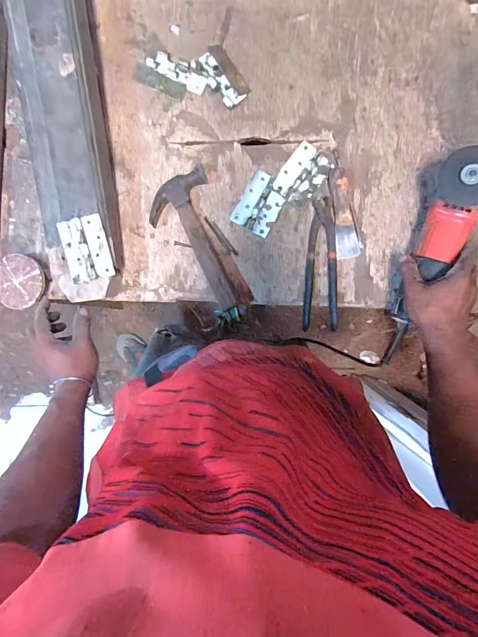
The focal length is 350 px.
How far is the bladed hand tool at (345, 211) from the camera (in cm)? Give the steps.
Edges: (341, 168), (346, 260)
Physical size parallel to the image plane ≈ 15.3 cm
Apparent size = √((346 − 341)² + (260 − 168)²) = 92 px
Distance from the camera = focal length × physical size ÷ apparent size = 350 × 15.3 ÷ 92 = 58.2 cm
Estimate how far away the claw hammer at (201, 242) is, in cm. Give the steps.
Edges: (172, 177), (225, 311)
Physical size parallel to the image plane ≈ 24.4 cm
Apparent size = √((225 − 172)² + (311 − 177)²) = 144 px
Distance from the camera = focal length × physical size ÷ apparent size = 350 × 24.4 ÷ 144 = 59.3 cm
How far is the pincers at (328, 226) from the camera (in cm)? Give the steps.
Edges: (330, 205), (330, 328)
Physical size parallel to the image plane ≈ 20.5 cm
Apparent size = 328 − 205 = 123 px
Distance from the camera = focal length × physical size ÷ apparent size = 350 × 20.5 ÷ 123 = 58.3 cm
